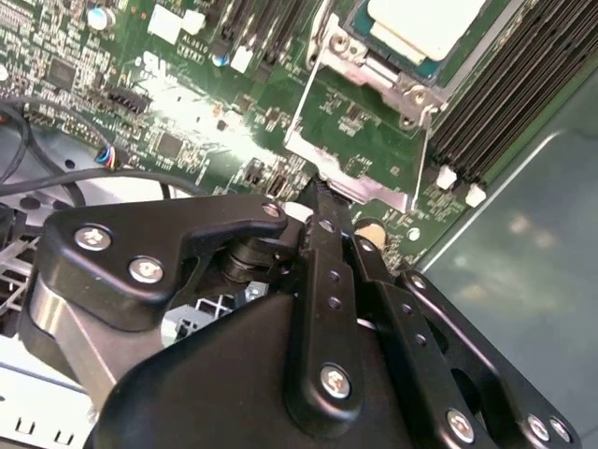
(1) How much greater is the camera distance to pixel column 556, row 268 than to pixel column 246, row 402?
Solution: 16.3 cm more distance.
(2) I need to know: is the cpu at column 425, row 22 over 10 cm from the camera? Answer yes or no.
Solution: yes
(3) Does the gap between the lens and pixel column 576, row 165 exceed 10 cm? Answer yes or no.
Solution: yes
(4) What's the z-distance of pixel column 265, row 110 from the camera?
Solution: The depth is 18.6 cm.
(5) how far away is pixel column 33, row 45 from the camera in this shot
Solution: Pixel column 33, row 45 sits about 17.0 cm away.
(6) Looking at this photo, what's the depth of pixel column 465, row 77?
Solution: Somewhere near 17.6 cm.
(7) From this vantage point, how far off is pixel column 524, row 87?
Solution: It's 17.9 cm away.
